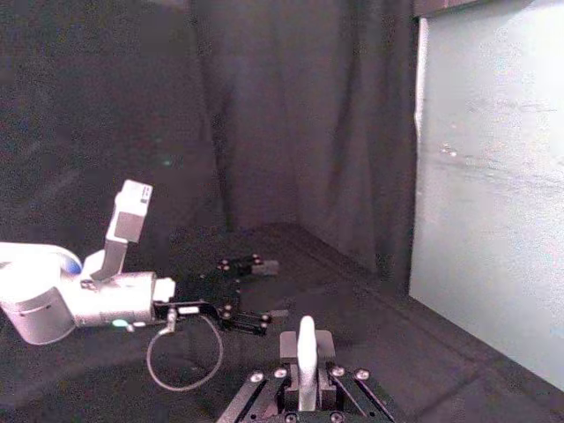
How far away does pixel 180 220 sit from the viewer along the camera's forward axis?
0.793m

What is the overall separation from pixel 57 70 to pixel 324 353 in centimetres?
72.2

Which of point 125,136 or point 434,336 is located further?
point 125,136

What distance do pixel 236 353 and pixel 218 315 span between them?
0.379ft

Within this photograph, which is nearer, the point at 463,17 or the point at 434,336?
the point at 434,336

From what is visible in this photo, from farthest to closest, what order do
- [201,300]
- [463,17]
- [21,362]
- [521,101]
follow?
[463,17]
[521,101]
[21,362]
[201,300]

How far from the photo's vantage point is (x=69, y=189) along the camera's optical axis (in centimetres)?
69.7

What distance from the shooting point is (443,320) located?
0.512 m

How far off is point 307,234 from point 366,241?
21.7 cm

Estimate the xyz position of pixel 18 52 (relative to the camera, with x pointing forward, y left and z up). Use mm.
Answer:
(601, 460, 279)

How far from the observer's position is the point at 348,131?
0.812 metres

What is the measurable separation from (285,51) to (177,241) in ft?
1.586

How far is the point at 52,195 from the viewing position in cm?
69.0

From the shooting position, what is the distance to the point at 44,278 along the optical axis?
0.351 m

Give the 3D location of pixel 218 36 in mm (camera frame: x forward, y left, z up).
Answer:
(695, 128, 354)

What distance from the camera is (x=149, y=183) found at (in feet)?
2.441

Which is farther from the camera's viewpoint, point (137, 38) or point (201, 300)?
point (137, 38)

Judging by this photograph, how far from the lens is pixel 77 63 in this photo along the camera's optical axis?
635mm

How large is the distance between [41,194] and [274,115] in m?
0.503

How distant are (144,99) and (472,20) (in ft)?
2.153

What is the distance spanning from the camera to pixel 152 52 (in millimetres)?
668

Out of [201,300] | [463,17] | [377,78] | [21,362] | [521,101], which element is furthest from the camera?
[377,78]

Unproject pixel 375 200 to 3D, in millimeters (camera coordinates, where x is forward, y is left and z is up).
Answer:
(891, -242, 30)
